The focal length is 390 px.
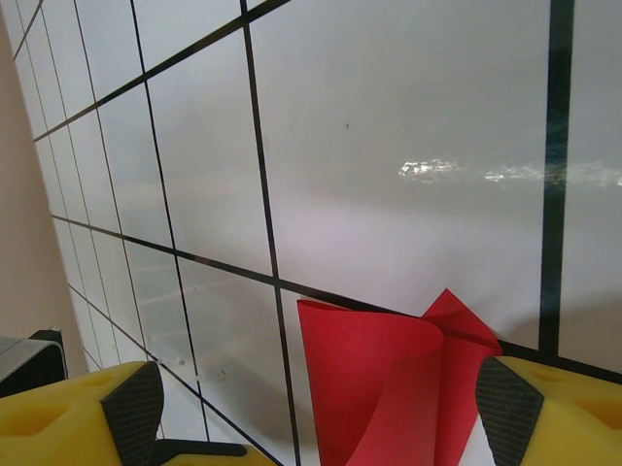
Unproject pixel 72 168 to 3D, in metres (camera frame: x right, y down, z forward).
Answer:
(-0.238, -0.069, 0.380)

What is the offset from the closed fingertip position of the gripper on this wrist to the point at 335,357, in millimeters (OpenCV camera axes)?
(7, 8, 42)

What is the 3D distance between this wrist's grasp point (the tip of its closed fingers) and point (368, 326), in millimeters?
34

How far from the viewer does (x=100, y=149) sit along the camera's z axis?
297 millimetres

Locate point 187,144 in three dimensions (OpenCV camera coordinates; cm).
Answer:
(-6.1, -4.6, 19.0)

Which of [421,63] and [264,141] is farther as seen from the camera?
[264,141]

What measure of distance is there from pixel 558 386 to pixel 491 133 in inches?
2.10

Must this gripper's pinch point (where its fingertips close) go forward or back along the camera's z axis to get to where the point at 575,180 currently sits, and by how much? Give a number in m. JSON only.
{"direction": "back", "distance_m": 0.018}

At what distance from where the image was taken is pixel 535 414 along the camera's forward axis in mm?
70

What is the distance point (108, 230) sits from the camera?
1.085 ft

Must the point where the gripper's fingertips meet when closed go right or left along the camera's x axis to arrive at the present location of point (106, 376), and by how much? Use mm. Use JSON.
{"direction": "left", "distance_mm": 46}

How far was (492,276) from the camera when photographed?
91mm

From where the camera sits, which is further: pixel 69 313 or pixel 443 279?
pixel 69 313

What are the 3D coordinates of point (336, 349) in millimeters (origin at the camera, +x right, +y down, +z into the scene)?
(9, 39, 133)

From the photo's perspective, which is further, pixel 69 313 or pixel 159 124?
pixel 69 313

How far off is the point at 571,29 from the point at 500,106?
1.7 centimetres

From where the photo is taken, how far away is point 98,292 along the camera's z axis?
1.354 ft

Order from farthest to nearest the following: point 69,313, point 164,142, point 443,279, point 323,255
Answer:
point 69,313, point 164,142, point 323,255, point 443,279

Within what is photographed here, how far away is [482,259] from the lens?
0.09 meters

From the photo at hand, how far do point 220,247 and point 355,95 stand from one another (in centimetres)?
10.7

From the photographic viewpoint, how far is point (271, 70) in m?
0.13

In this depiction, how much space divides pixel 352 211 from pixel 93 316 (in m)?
0.45

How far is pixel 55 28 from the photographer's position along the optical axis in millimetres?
316

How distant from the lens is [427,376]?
0.11 m

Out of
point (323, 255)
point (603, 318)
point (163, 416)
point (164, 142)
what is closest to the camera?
point (603, 318)

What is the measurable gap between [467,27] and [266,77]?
0.240 feet

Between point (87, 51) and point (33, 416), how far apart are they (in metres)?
0.28
